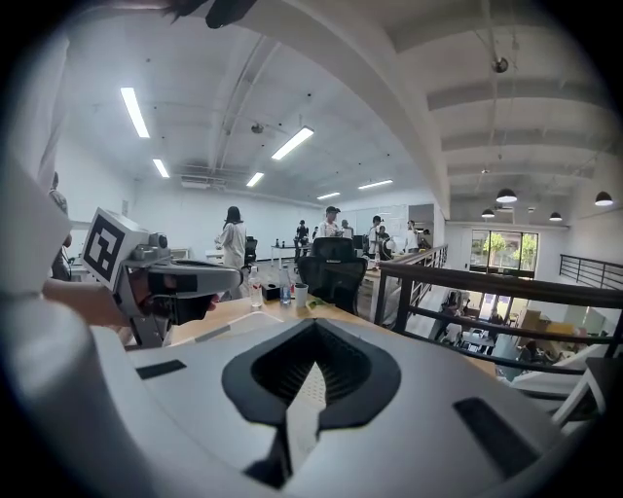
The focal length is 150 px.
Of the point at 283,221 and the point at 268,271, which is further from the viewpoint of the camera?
the point at 283,221

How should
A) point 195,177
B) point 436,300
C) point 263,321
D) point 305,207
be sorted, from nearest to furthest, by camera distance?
point 263,321 → point 436,300 → point 195,177 → point 305,207

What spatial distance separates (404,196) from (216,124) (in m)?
5.636

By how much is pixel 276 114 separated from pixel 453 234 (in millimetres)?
6891

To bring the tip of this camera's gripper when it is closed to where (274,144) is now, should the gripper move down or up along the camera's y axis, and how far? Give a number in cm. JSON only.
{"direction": "up", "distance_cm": 274.9}

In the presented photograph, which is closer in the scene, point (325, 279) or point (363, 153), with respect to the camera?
point (325, 279)

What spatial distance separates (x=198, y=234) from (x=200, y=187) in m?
1.593

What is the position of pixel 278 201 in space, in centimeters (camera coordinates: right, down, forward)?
(-157.1, -186.5, 588.3)

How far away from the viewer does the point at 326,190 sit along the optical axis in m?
6.178

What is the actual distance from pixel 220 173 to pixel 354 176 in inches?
194.09

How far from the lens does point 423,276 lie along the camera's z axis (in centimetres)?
64.0

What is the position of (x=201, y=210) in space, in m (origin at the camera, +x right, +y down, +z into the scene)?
(-3.963, -1.229, 4.204)

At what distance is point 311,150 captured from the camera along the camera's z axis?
3728 millimetres

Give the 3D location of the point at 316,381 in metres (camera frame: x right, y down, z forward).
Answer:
(0.001, 0.300, 0.256)

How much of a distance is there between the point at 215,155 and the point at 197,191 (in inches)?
70.95

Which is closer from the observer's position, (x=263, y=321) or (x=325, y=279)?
(x=263, y=321)

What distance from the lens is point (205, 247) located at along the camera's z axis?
14.376 ft

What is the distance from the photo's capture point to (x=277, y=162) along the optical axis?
4.356 m

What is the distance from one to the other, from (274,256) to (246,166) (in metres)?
3.503

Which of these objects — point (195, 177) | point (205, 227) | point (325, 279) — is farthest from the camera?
point (205, 227)

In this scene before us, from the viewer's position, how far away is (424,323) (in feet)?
4.975

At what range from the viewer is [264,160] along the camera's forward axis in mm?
4072

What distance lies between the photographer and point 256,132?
6.160 feet

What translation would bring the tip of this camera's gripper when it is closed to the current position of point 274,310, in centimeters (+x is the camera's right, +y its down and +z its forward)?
(-22.9, 30.6, 65.4)

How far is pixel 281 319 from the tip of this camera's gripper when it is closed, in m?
0.668

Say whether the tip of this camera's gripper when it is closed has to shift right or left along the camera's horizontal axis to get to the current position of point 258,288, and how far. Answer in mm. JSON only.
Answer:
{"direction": "left", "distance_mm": 317}

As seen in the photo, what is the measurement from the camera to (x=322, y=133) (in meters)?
3.023
